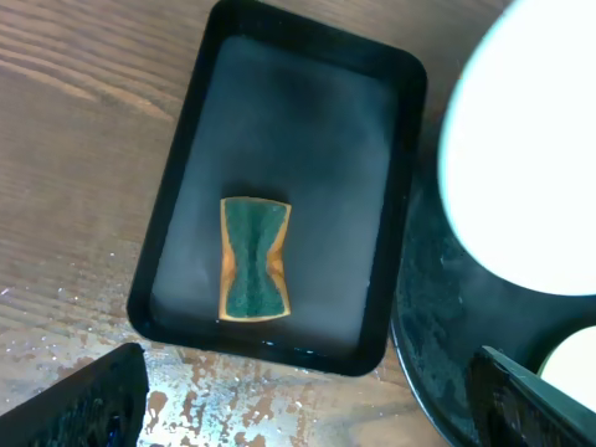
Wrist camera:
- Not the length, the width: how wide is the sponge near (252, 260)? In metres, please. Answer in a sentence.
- The physical width of the sponge near (252, 260) comes out to 0.047 m.
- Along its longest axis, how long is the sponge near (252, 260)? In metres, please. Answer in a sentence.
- From one end to the other, the sponge near (252, 260) is roughly 0.093 m.
